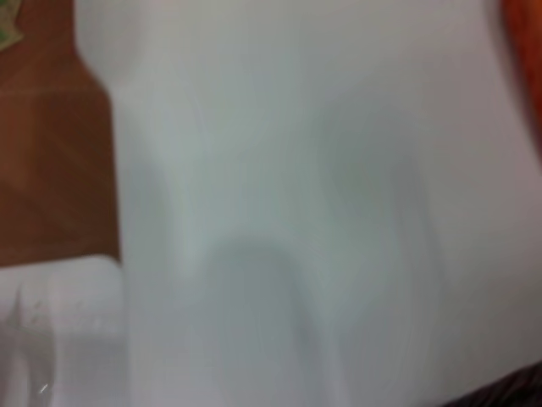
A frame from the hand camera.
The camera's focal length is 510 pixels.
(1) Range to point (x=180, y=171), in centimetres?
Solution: 32.9 centimetres from the camera.
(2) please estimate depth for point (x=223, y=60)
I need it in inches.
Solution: I'd estimate 13.7 inches.
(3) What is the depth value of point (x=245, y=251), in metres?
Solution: Close to 0.319 metres.
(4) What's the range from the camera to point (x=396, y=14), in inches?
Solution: 14.4 inches or so.
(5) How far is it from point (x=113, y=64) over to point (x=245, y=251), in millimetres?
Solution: That's roughly 155 millimetres.
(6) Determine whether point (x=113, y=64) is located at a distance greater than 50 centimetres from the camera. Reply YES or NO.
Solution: NO
